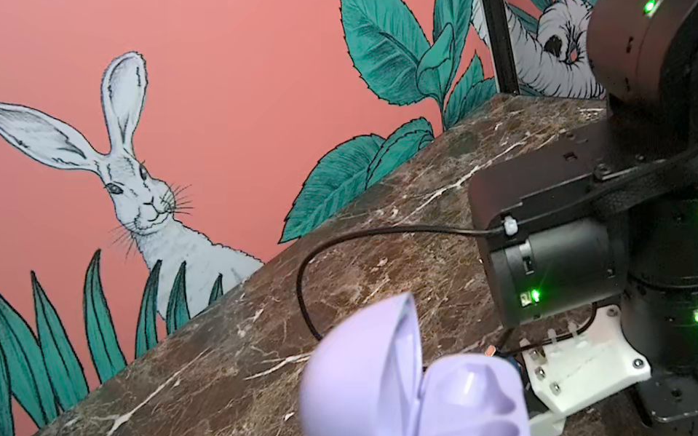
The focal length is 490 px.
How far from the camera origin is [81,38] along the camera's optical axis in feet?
2.053

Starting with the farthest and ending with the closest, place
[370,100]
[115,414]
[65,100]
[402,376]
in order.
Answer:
[370,100], [65,100], [115,414], [402,376]

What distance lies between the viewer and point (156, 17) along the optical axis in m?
0.660

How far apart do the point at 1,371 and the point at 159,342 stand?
144 millimetres

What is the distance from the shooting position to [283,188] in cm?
77.5

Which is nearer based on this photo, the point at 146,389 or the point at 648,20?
the point at 648,20

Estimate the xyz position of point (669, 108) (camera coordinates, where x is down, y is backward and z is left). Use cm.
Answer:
(-4.0, -16.6, -12.2)

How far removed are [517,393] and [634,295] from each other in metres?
0.188

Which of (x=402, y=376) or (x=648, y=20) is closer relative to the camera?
(x=402, y=376)

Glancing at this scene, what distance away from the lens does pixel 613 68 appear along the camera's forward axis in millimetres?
190

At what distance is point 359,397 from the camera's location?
73 millimetres

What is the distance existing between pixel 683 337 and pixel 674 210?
2.83 inches

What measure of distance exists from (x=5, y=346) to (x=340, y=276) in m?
0.351

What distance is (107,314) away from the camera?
0.675 m

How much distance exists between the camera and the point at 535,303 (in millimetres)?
204

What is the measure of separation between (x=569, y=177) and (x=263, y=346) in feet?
1.477

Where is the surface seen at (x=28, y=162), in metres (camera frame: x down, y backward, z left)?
(-0.051, -0.617, 0.319)

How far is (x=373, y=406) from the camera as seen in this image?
0.072m

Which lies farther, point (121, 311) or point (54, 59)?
point (121, 311)

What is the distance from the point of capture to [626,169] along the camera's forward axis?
0.182 metres

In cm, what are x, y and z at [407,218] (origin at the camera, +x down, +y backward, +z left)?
(0.2, -68.1, -8.5)

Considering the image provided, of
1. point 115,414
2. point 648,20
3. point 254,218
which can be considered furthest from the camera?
point 254,218

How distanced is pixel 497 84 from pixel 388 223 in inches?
19.17
